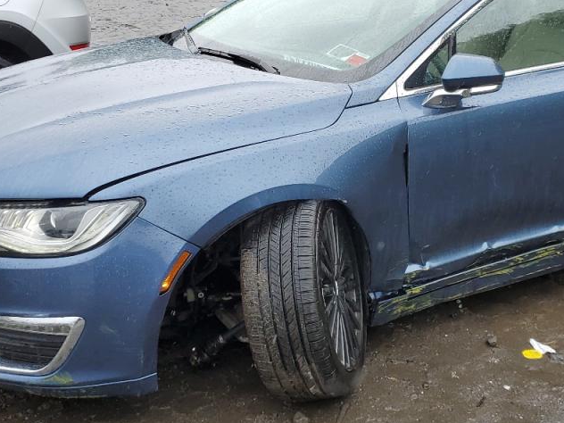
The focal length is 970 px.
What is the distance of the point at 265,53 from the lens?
13.3 ft

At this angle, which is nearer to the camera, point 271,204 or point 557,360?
point 271,204

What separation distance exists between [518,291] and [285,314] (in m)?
1.74

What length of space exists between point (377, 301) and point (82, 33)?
4133 mm

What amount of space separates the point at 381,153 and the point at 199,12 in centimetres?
1336

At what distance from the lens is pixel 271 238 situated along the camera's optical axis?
3.23m

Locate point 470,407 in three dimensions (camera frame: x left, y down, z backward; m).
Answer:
(-0.69, 0.71, -3.50)

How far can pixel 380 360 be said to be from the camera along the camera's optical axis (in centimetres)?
387

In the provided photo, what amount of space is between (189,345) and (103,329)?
556mm

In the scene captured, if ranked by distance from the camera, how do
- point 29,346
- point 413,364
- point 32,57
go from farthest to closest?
point 32,57, point 413,364, point 29,346

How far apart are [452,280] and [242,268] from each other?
39.1 inches

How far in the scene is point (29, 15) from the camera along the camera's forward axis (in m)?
6.72

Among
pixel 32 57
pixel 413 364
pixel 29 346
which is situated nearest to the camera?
pixel 29 346

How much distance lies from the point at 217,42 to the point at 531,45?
138 cm

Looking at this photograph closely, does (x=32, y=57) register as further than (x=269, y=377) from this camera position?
Yes

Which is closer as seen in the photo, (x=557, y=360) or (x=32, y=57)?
(x=557, y=360)

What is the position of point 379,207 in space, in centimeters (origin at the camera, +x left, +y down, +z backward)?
(-35, -1, -351)

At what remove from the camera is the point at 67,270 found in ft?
9.82

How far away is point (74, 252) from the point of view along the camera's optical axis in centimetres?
300

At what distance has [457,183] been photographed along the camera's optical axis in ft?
12.1

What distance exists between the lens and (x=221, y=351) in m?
3.59

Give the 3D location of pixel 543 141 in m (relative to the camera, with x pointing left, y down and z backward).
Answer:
(-1.07, -0.29, -3.90)

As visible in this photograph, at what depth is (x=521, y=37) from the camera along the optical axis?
13.1ft
